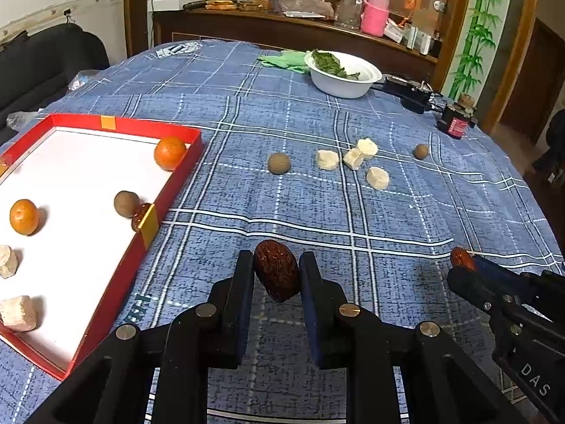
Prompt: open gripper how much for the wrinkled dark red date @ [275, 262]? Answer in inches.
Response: 0.7 in

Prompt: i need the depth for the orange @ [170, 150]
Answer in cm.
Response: 23.8 cm

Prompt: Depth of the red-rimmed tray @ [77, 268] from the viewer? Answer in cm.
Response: 16.1 cm

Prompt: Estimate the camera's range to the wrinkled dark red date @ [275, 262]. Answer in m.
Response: 0.107 m

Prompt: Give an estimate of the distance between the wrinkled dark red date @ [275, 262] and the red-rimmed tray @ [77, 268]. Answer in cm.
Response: 16.6 cm

